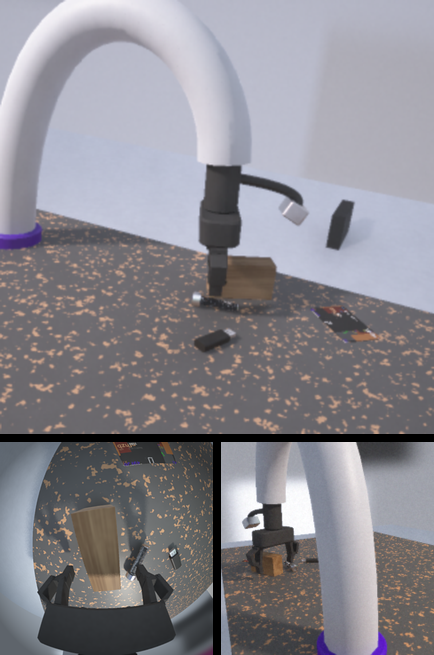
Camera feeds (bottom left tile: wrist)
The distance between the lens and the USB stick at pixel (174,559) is 13.5cm.
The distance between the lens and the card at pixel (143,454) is 6.9cm.
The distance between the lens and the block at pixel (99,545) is 7.5cm.
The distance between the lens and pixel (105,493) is 9.9cm.
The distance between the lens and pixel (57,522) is 11.3cm.
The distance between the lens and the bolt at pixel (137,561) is 13.0cm.
